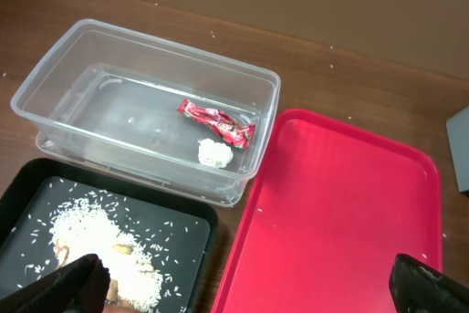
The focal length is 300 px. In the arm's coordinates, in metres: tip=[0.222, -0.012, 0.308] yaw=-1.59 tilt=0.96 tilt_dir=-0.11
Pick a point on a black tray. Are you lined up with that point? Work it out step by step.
Black tray: at (12, 238)
Where the gripper would land, going straight down: (213, 309)
Error right in the image ≈ -0.264 m
Error up in the image ≈ 0.077 m
Image right, in the arm's axes = (cos(yaw), sin(yaw)) = (cos(-1.59), sin(-1.59)) = (-0.019, -1.000)
Image up, in the arm's axes = (-sin(yaw), cos(yaw)) = (1.000, -0.019)
Move = error right * image right + error up * image up = -0.264 * (-0.019, -1.000) + 0.077 * (1.000, -0.019) = (0.082, 0.263) m
Target = tip + move = (0.222, -0.012) + (0.082, 0.263) = (0.304, 0.251) m
Distance to move = sqrt(0.082^2 + 0.263^2) = 0.275 m
Lined up (within 0.02 m)? 0.275 >= 0.02, so no
